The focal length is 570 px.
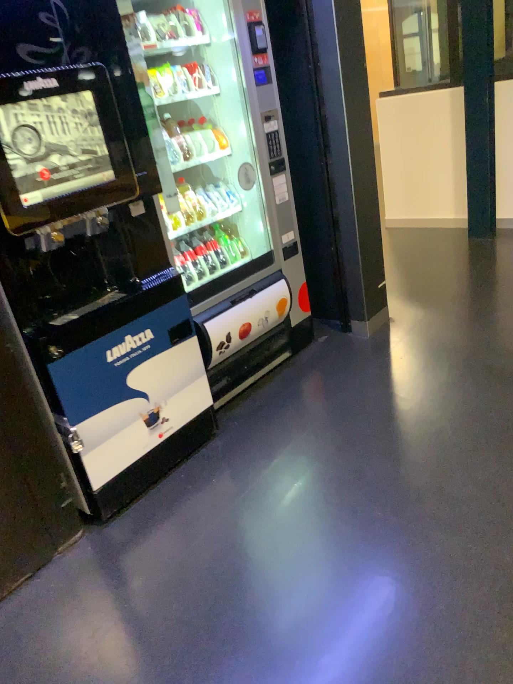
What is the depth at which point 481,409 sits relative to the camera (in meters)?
2.32

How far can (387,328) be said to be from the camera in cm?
317

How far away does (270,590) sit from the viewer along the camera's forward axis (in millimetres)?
1697

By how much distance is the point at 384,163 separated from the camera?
15.8 feet

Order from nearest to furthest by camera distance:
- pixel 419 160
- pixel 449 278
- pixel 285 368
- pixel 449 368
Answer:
pixel 449 368
pixel 285 368
pixel 449 278
pixel 419 160

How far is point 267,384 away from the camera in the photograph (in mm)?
2881

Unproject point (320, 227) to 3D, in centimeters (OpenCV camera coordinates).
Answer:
(37, -60, 317)

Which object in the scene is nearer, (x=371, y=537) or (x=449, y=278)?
(x=371, y=537)

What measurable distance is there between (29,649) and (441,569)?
4.03 feet

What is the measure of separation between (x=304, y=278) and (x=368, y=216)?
468 millimetres

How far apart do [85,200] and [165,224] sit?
25.5 inches

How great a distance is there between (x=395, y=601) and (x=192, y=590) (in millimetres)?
611

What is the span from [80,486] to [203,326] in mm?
812

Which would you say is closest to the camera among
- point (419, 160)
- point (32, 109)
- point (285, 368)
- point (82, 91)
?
point (32, 109)

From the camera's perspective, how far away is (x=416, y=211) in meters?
4.89

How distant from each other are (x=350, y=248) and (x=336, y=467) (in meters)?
1.27

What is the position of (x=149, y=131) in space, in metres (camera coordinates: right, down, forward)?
(-0.39, -0.75, 2.09)

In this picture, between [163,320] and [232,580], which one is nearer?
[232,580]

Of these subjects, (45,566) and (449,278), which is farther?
(449,278)

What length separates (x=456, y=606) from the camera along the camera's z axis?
154 centimetres

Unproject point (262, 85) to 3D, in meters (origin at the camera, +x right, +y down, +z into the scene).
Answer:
(0.03, -1.16, 2.64)

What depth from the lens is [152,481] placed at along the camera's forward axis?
225cm

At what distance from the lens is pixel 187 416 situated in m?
2.34
